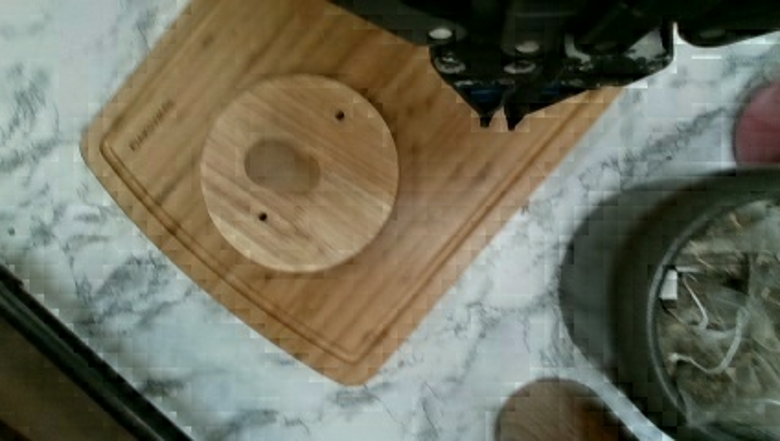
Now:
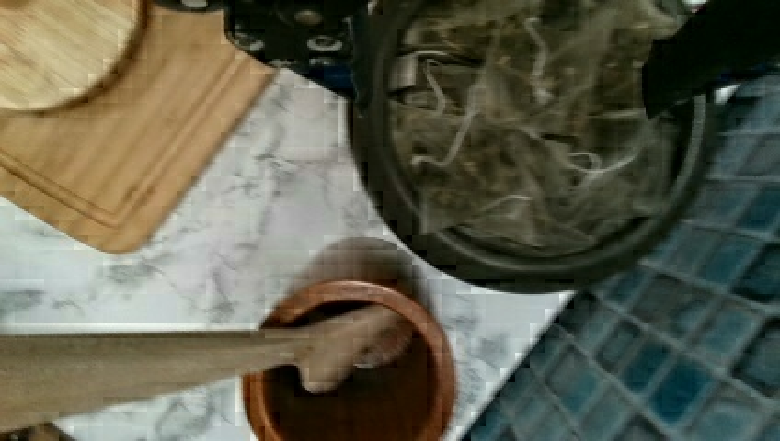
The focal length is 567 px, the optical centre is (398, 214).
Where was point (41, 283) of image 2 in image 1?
[276, 404]
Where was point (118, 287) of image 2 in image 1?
[341, 411]
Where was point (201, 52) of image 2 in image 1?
[435, 223]
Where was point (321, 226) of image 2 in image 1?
[519, 366]
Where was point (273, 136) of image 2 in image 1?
[482, 288]
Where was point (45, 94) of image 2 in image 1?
[316, 261]
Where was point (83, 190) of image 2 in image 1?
[328, 332]
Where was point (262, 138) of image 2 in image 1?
[472, 289]
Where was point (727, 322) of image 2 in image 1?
out of view
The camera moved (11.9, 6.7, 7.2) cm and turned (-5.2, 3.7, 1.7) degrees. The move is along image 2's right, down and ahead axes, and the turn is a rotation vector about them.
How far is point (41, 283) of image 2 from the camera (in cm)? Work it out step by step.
In image 1: (276, 404)
Lens distortion: small
Corrected for the turn = (276, 404) rotated by (5.2, -3.7, -1.7) degrees = (246, 355)
Parallax in x = 246 - 41 = 205 px
Pixels from centre = 246 - 398 = -152 px
Depth = (focal length · move right - pixels from centre · move ahead) / parallax = (567 · 11.9 - (-152) · 7.2) / 205 = (6747.3 - (-1094.4)) / 205 = 7841.7 / 205 = 38.3 cm
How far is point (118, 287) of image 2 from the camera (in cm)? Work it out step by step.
In image 1: (341, 411)
Lens distortion: small
Corrected for the turn = (341, 411) rotated by (5.2, -3.7, -1.7) degrees = (311, 358)
Parallax in x = 311 - 118 = 193 px
Pixels from centre = 311 - 398 = -87 px
Depth = (focal length · move right - pixels from centre · move ahead) / parallax = (567 · 11.9 - (-87) · 7.2) / 193 = (6747.3 - (-626.4)) / 193 = 7373.7 / 193 = 38.2 cm
